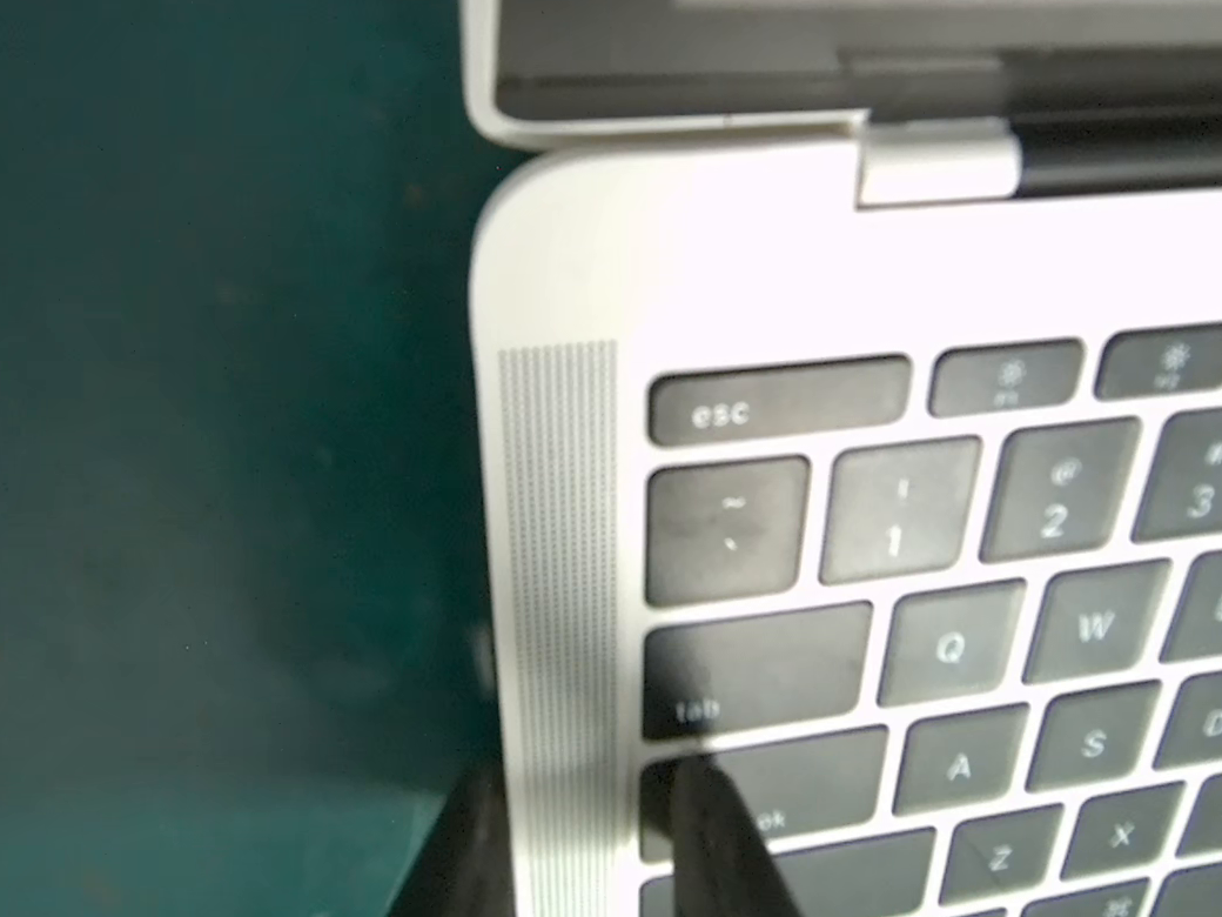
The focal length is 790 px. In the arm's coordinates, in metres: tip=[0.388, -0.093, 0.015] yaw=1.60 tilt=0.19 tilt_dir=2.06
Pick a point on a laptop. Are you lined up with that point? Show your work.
Laptop: pixel (1107, 263)
Spot straight below the gripper: (598, 815)
Gap right in the picture ≈ 0.048 m
Gap up in the picture ≈ 0.063 m
Picture right, in the arm's axes = (cos(yaw), sin(yaw)) = (cos(1.60), sin(1.60)) = (-0.029, 1.000)
Picture up, in the arm's axes = (-sin(yaw), cos(yaw)) = (-1.000, -0.029)
Move = gap right × picture right + gap up × picture up = 0.048 × (-0.029, 1.000) + 0.063 × (-1.000, -0.029) = (-0.064, 0.046) m
Target = tip + move = (0.388, -0.093) + (-0.064, 0.046) = (0.324, -0.047) m
Distance to move = √((-0.064)² + 0.046²) = 0.079 m
Lined up (within 0.02 m)? 0.079 ≥ 0.02, so no
